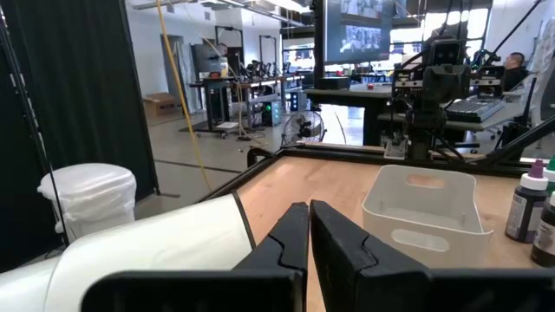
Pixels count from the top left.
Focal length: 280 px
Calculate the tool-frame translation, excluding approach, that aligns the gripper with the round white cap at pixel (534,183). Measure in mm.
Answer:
330 millimeters right, then 102 millimeters down
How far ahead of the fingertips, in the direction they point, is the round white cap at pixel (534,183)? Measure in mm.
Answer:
244 millimeters
